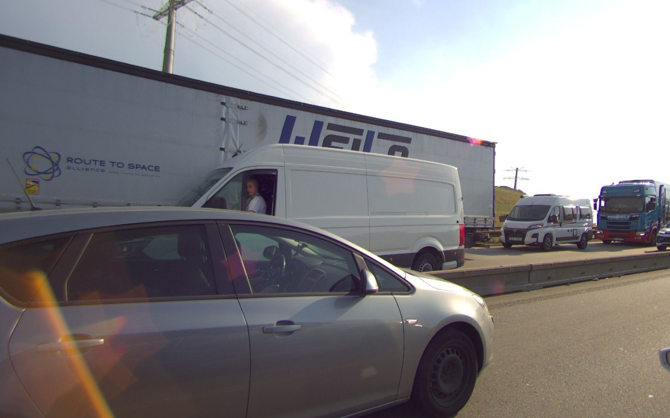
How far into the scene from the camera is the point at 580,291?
674 cm

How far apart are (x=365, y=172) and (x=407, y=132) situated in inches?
173

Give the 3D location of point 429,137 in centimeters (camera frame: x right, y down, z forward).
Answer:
(287, -210, 1063)

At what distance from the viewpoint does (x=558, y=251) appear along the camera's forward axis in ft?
46.5

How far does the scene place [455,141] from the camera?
36.8ft

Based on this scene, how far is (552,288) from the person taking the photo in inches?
276

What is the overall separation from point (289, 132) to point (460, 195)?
162 inches

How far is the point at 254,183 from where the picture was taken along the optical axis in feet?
17.0

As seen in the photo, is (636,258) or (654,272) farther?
(636,258)

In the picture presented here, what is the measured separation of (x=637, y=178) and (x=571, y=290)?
21.0 meters

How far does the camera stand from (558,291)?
672 cm

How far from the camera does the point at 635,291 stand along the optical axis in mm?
6876

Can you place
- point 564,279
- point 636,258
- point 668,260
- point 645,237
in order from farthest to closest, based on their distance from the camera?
1. point 645,237
2. point 668,260
3. point 636,258
4. point 564,279

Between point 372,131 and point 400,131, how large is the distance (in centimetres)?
103

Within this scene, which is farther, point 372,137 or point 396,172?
point 372,137

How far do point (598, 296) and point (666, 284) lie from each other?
2.78m

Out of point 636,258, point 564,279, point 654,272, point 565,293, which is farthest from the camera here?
point 636,258

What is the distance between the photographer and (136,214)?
93.7 inches

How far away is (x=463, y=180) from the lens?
770 cm

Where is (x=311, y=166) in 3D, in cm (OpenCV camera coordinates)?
(-38, -67, 571)

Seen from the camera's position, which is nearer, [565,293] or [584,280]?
[565,293]

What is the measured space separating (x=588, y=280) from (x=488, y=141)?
225 inches

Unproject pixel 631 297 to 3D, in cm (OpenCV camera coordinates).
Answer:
(549, 157, 639)
